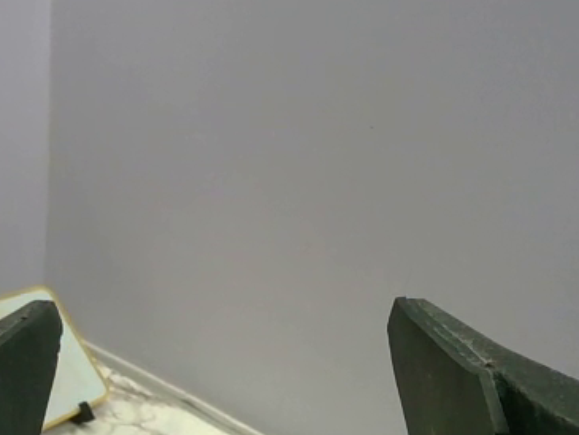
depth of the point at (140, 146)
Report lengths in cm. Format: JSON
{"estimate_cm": 96.1}
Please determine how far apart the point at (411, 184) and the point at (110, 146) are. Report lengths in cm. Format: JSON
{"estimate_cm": 49.5}
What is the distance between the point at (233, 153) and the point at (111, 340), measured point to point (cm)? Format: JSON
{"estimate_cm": 44.3}
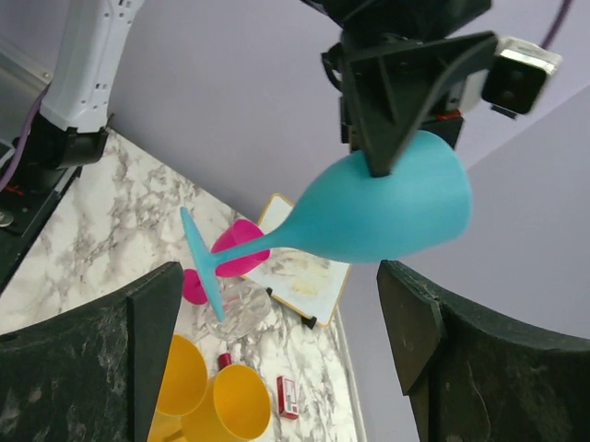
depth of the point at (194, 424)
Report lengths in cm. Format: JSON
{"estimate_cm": 39.0}
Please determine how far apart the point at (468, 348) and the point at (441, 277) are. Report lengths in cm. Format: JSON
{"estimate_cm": 86.0}
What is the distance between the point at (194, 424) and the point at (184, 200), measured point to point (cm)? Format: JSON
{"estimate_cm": 51.2}
